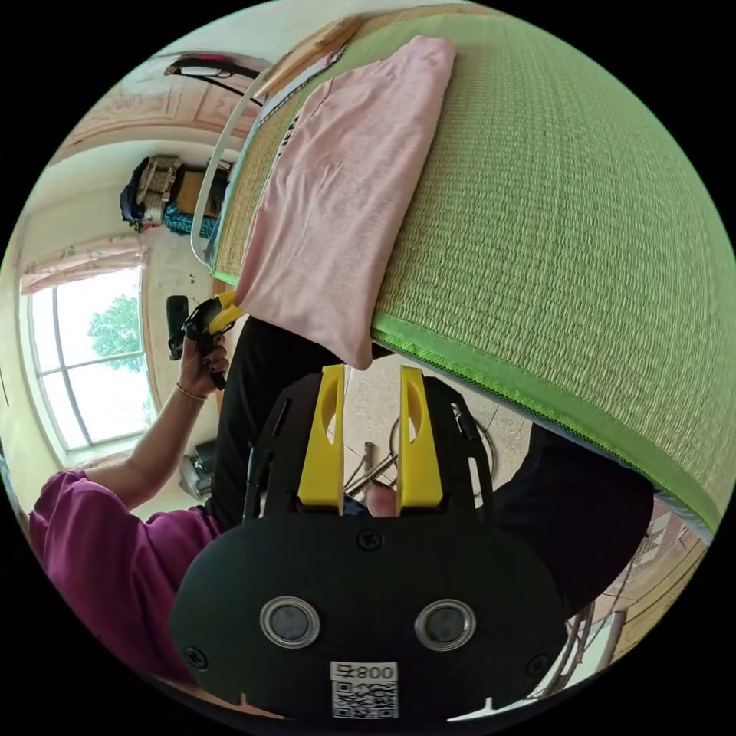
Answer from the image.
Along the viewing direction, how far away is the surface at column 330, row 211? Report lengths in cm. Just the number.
19.8
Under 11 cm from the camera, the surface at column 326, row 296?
No
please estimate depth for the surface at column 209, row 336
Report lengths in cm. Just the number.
30.7
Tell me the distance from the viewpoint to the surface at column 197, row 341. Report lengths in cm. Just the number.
29.4
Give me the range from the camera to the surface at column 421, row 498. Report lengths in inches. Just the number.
2.4
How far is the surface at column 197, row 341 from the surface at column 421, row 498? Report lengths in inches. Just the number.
15.8
